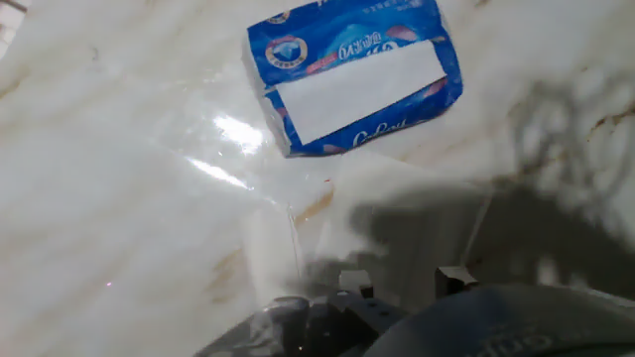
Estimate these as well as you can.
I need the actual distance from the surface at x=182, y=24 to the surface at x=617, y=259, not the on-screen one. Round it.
43 cm
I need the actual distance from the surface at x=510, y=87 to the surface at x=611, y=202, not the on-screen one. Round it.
14 cm
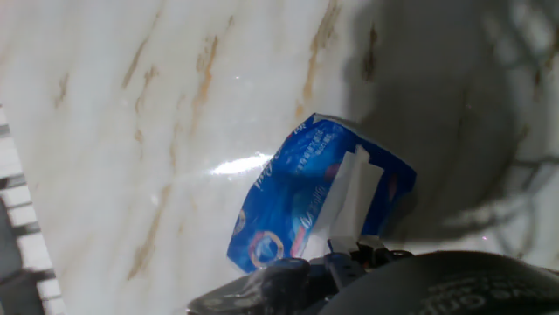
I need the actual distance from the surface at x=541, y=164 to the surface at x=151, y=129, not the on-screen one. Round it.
34 cm
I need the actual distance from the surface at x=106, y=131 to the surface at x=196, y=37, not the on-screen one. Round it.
11 cm
